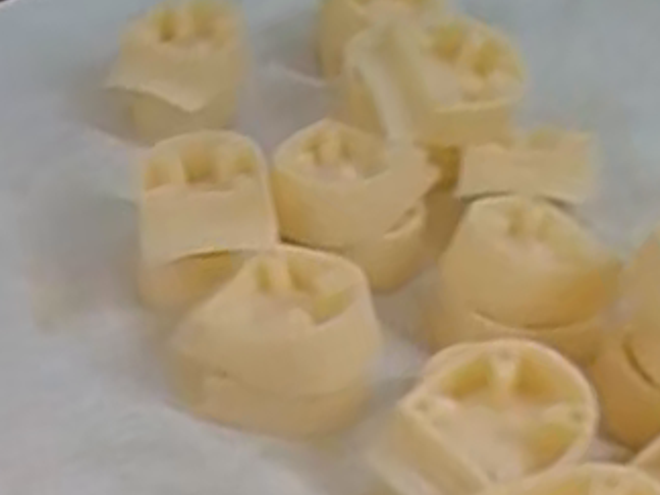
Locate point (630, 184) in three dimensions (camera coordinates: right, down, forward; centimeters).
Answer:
(12.2, -2.6, 51.5)

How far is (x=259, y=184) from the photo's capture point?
0.41m

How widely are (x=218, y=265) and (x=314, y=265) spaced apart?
33 millimetres

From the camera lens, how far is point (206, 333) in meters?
0.39

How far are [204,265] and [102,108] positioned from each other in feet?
0.42

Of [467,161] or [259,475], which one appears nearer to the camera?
[259,475]

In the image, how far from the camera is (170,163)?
0.45 m

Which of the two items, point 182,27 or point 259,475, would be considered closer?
point 259,475

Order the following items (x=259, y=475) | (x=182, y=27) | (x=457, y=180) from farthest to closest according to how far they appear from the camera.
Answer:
(x=182, y=27) > (x=457, y=180) > (x=259, y=475)

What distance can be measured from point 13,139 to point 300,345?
181mm

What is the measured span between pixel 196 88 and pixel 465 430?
0.21 m

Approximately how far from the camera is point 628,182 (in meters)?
0.52

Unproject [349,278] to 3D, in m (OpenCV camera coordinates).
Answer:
(0.006, 0.010, 0.393)

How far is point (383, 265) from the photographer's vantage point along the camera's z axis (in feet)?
1.46

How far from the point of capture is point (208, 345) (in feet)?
1.28

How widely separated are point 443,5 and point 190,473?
30.1cm

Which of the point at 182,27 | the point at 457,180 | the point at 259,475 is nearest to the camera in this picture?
the point at 259,475

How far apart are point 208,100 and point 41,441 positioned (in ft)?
0.64

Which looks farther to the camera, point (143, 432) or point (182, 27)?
point (182, 27)

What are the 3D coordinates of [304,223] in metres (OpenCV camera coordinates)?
(-0.009, -0.009, 0.430)

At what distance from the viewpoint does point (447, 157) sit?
0.47 meters

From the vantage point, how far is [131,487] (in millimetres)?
358

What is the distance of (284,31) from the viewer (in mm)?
609
